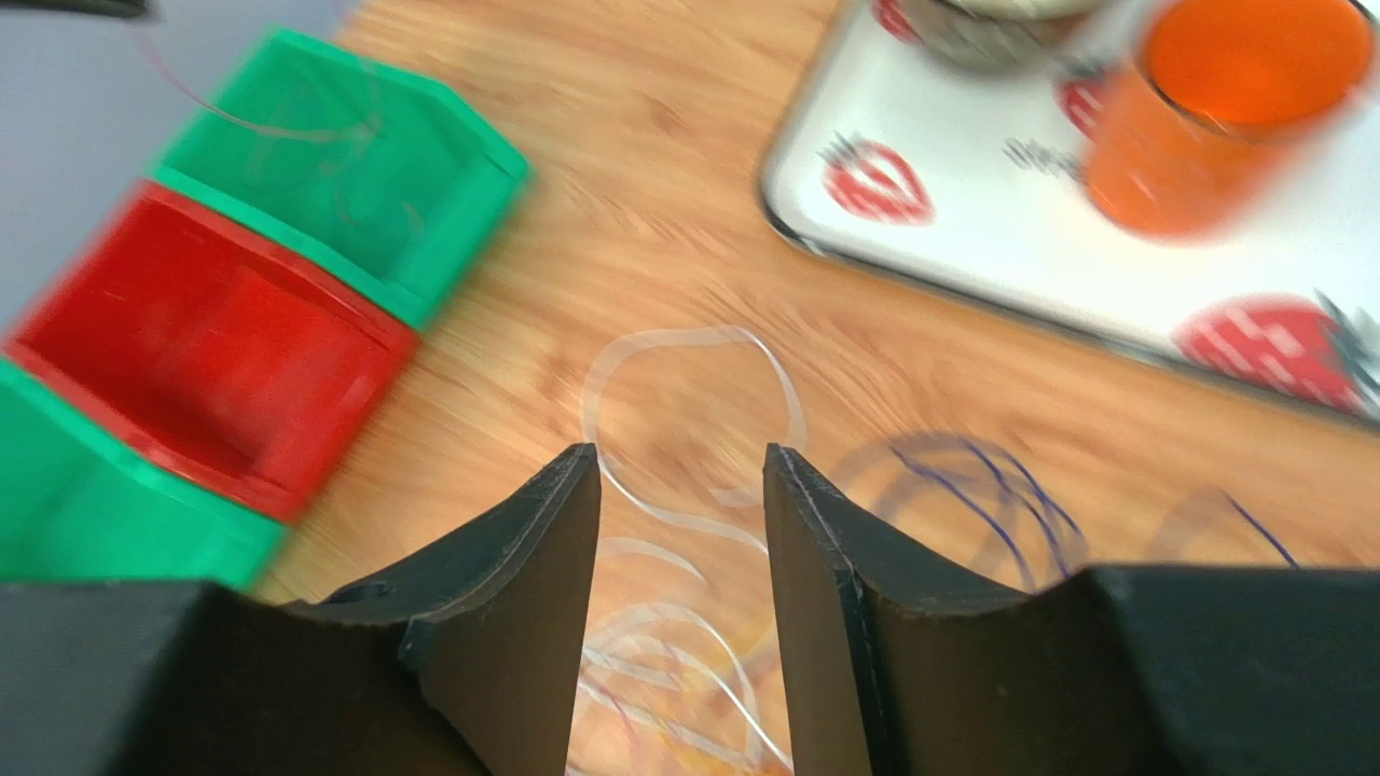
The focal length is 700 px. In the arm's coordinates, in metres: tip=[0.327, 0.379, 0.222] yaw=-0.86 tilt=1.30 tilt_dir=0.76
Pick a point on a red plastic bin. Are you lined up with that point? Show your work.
Red plastic bin: pixel (212, 348)
Going straight down, the gripper lands at: (763, 587)
Error right in the picture: about -0.343 m
Error up in the picture: about 0.156 m
Picture right, in the arm's axes = (cos(yaw), sin(yaw)) = (cos(-0.86), sin(-0.86)) = (0.652, -0.758)
Picture up, in the arm's axes = (-sin(yaw), cos(yaw)) = (0.758, 0.652)
Move = error right * picture right + error up * picture up = -0.343 * (0.652, -0.758) + 0.156 * (0.758, 0.652) = (-0.105, 0.362) m
New position = tip + move = (0.327, 0.379) + (-0.105, 0.362) = (0.222, 0.741) m
Distance to move = sqrt((-0.105)^2 + 0.362^2) = 0.377 m
Lined up (within 0.02 m)? 0.377 >= 0.02, so no
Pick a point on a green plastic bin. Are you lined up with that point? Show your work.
Green plastic bin: pixel (381, 186)
Going straight down, the gripper lands at: (763, 587)
Error right in the picture: about -0.240 m
Error up in the picture: about 0.264 m
Picture right, in the arm's axes = (cos(yaw), sin(yaw)) = (cos(-0.86), sin(-0.86)) = (0.652, -0.758)
Picture up, in the arm's axes = (-sin(yaw), cos(yaw)) = (0.758, 0.652)
Move = error right * picture right + error up * picture up = -0.240 * (0.652, -0.758) + 0.264 * (0.758, 0.652) = (0.044, 0.354) m
New position = tip + move = (0.327, 0.379) + (0.044, 0.354) = (0.371, 0.733) m
Distance to move = sqrt(0.044^2 + 0.354^2) = 0.357 m
Lined up (within 0.02 m)? 0.357 >= 0.02, so no
